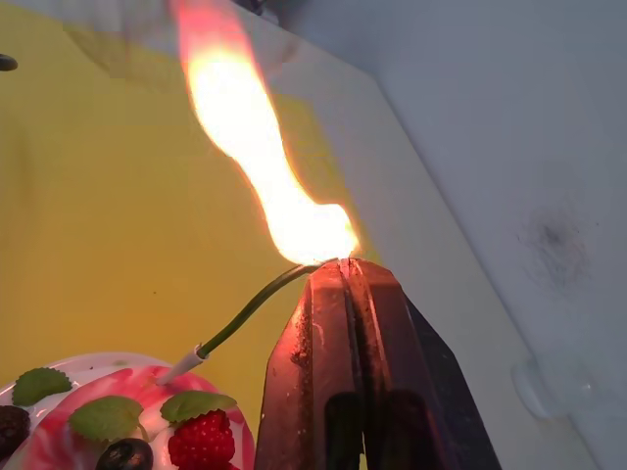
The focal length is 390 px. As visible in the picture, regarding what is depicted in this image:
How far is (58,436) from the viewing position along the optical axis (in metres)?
0.129

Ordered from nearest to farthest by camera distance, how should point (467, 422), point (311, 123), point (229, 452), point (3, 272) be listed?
1. point (467, 422)
2. point (229, 452)
3. point (3, 272)
4. point (311, 123)

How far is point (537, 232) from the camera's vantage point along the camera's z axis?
0.582 meters

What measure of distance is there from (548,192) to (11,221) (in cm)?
63.7

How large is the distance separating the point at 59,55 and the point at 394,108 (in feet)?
2.015

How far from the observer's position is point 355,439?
0.201ft

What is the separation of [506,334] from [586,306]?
12.7cm

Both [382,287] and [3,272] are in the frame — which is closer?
[382,287]

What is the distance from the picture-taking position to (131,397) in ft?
0.482

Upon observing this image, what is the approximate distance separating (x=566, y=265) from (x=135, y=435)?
0.596 m

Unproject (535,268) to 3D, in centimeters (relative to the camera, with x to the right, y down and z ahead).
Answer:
(33.5, 4.8, 58.0)

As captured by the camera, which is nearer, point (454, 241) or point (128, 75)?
point (128, 75)

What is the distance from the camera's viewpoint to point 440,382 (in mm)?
61

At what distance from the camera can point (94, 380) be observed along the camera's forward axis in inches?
6.20

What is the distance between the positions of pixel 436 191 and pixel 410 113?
213 mm

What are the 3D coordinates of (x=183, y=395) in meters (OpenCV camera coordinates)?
(-0.053, 0.063, 0.153)

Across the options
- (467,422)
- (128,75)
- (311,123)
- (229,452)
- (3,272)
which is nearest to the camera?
(467,422)

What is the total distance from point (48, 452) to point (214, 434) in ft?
0.176

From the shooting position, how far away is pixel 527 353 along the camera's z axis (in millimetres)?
514

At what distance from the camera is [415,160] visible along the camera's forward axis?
661 mm

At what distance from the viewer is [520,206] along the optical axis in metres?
0.602

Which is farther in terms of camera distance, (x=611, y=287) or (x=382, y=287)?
(x=611, y=287)

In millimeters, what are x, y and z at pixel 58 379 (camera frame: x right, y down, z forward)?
(-105, 58, 155)
